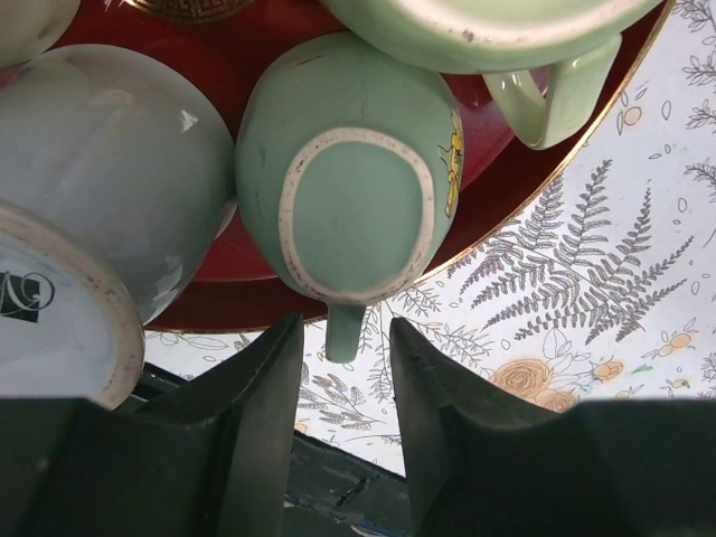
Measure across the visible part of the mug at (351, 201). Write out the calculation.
Real size ≈ 6.6 cm
Edge pixels: (236, 146), (439, 244)
Size in pixels = √((439 − 236)² + (244 − 146)²) = 225 px
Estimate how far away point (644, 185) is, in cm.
19.7
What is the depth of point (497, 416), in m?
0.07
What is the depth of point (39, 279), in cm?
9.2
